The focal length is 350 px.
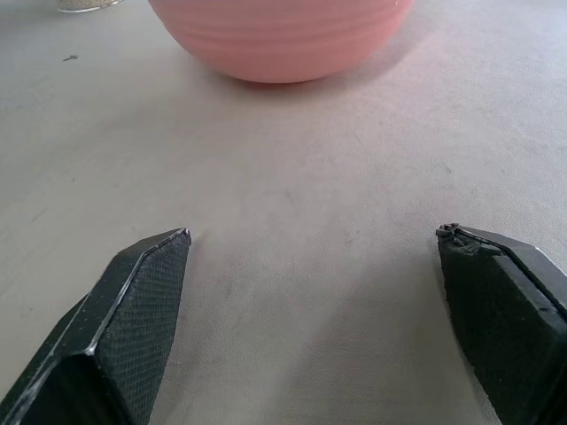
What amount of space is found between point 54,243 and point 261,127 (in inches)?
3.43

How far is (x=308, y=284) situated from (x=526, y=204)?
7.4cm

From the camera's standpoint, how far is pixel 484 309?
73 millimetres

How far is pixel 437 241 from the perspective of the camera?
0.104 meters

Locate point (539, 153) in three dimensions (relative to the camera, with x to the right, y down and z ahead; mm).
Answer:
(91, -20, 122)

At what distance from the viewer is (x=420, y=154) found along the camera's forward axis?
127 mm

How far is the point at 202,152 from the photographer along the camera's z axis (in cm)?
13.8

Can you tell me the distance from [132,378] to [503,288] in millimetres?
72

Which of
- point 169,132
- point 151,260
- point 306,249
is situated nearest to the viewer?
point 151,260

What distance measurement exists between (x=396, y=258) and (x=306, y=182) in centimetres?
4.0

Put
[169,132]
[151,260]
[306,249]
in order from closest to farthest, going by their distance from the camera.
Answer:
[151,260]
[306,249]
[169,132]

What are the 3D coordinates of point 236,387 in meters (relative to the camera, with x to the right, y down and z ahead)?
(-0.011, 0.043, 0.085)

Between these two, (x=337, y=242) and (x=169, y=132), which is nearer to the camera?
(x=337, y=242)

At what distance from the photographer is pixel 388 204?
11.4 centimetres

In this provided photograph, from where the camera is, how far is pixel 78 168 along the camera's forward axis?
0.458 feet

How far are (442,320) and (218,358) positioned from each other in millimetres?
58

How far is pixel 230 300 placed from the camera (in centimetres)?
9.8

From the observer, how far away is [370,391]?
81mm

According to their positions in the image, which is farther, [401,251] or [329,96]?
[329,96]

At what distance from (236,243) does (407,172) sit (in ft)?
0.209

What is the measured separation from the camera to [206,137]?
14.3 centimetres

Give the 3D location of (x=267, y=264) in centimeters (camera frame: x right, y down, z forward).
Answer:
(-0.4, 1.6, 10.4)

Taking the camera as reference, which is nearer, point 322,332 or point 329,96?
point 322,332
